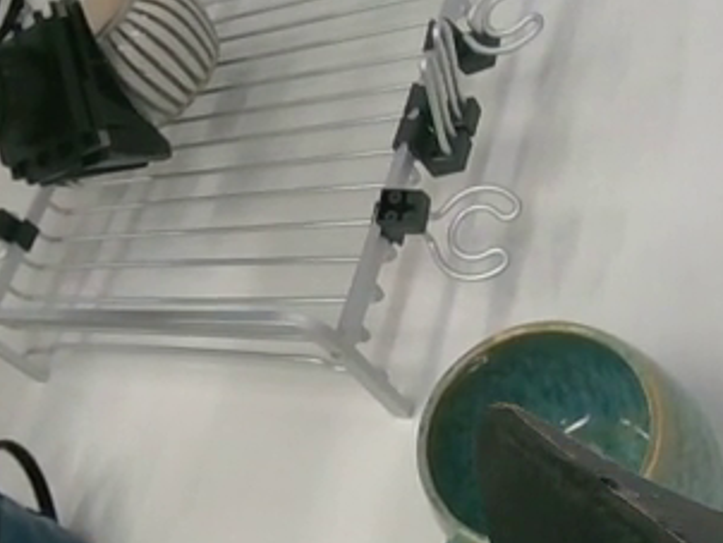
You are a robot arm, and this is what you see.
Seen from the camera, the spot at pixel (341, 513) lies at a depth of 475 mm.
From the lens, the spot at pixel (173, 185) is about 686 mm away.
Comparing the spot at pixel (99, 300) with the spot at pixel (700, 190), the object at greater depth is the spot at pixel (99, 300).
The spot at pixel (527, 281) has a depth from the camera of 496 mm.
The spot at pixel (216, 505) has a depth from the camera of 514 mm.
The distance from the camera to the spot at pixel (525, 142) is 546 mm.
The vector from the spot at pixel (700, 190) to the spot at pixel (527, 281) has a length of 90 mm.
